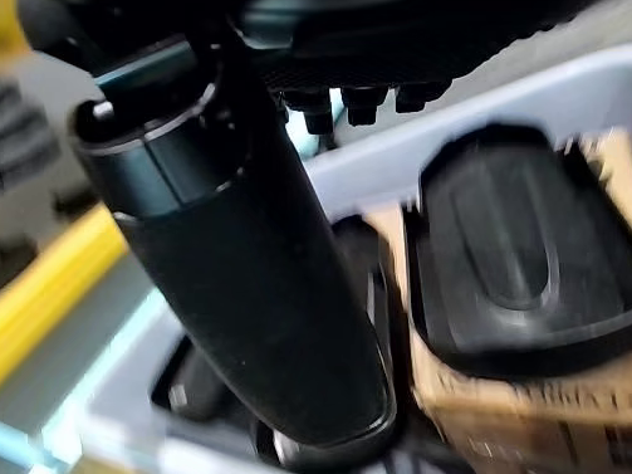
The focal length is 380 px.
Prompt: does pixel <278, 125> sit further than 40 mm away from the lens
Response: Yes

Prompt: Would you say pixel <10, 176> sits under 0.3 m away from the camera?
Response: Yes

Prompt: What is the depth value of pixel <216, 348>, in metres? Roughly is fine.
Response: 0.07 m

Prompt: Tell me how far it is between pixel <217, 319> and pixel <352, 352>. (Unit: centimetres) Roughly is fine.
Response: 3 cm

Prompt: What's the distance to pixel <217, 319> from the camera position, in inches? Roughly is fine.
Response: 3 in

